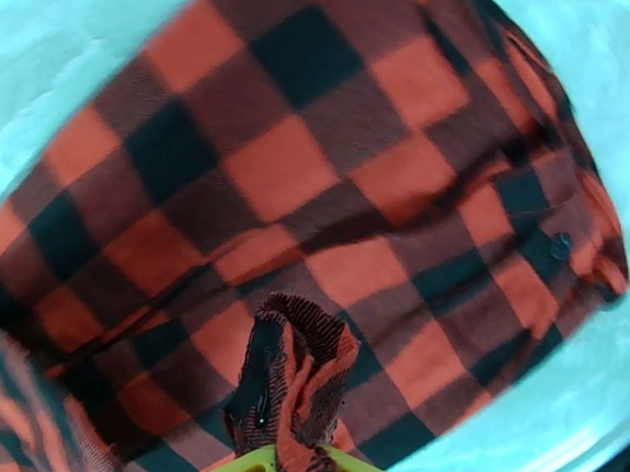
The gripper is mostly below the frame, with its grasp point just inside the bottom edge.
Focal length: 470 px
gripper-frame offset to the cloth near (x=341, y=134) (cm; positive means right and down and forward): [+1.8, -3.1, +14.0]
